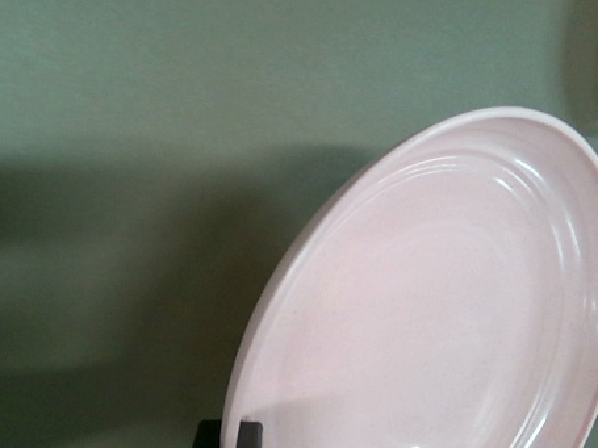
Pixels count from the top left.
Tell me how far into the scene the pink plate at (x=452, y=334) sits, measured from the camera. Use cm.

20.2

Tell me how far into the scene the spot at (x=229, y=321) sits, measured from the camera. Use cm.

23.9

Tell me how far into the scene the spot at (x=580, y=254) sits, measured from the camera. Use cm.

21.7

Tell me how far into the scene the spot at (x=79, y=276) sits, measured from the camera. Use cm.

19.5

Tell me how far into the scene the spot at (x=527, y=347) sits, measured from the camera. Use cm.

22.1

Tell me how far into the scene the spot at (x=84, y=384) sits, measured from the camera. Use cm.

20.3

